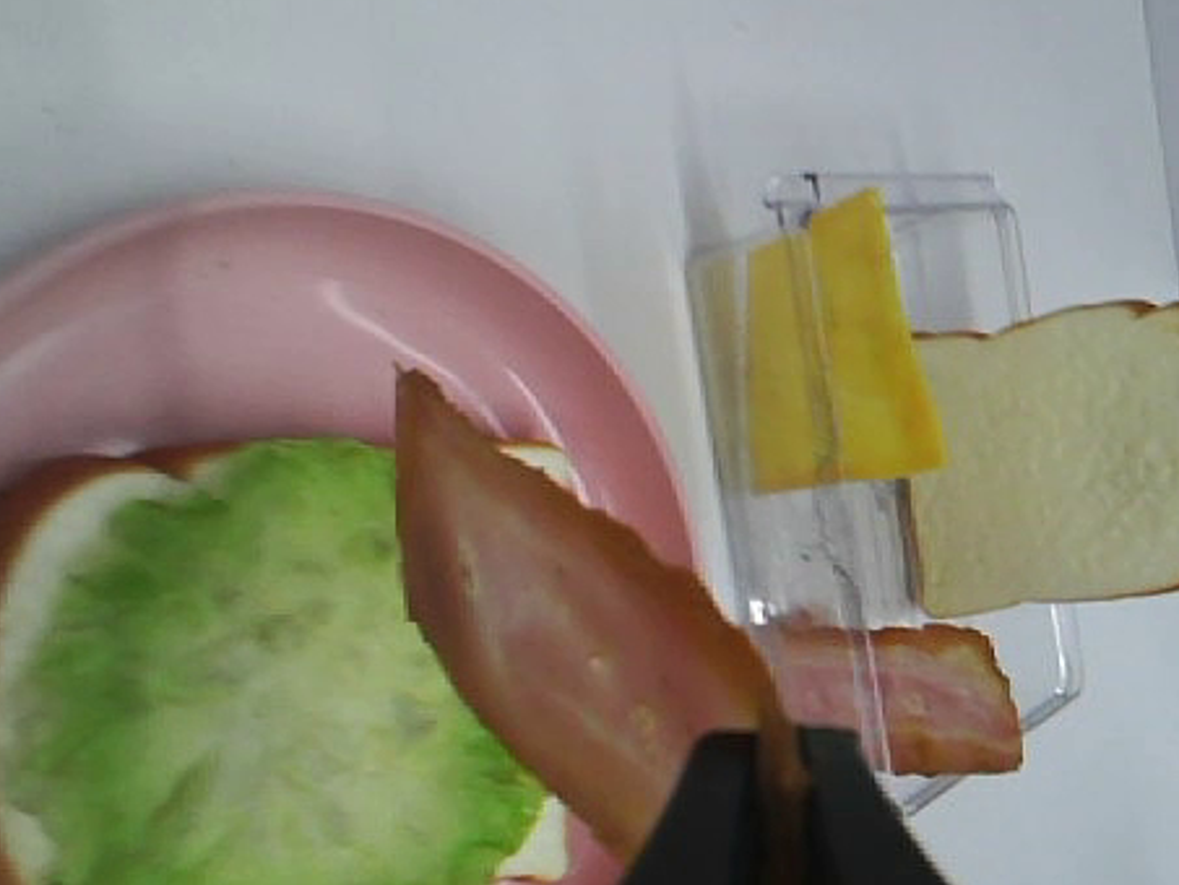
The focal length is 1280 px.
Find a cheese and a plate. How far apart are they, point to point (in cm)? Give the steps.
Cheese: at (841, 409), depth ≈ 36.7 cm
Plate: at (235, 313), depth ≈ 27.7 cm
Difference in the image plane ≈ 13.6 cm
Depth difference = 36.7 - 27.7 = 9.0 cm
Total distance = √(difference in the image plane² + depth difference²) = √(13.6² + 9.0²) = 16.3 cm
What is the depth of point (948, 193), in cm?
45.0
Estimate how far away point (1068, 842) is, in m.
0.576
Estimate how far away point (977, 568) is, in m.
0.465
